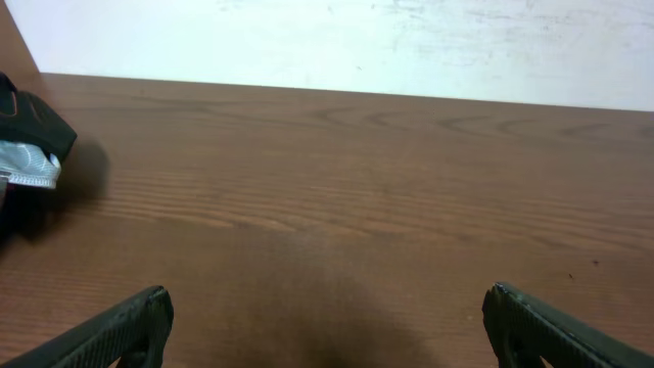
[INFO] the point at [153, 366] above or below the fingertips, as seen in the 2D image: below
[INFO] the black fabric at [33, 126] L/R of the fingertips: left
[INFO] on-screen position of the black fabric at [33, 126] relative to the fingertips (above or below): above
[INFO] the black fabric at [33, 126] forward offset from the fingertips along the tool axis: 8.1 in
